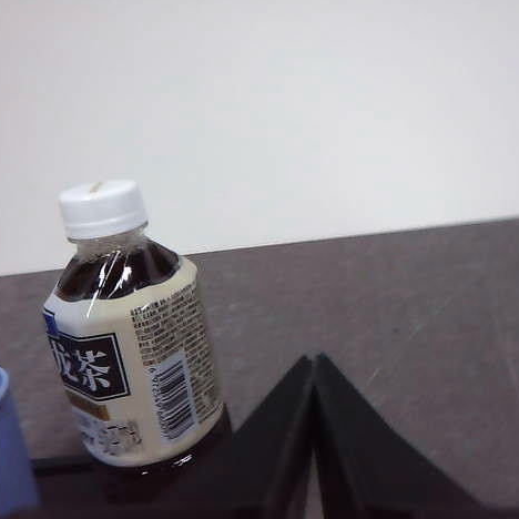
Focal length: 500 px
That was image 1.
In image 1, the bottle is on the left.
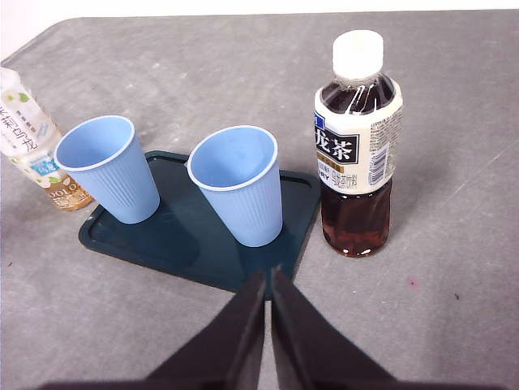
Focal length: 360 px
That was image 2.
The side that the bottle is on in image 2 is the right.
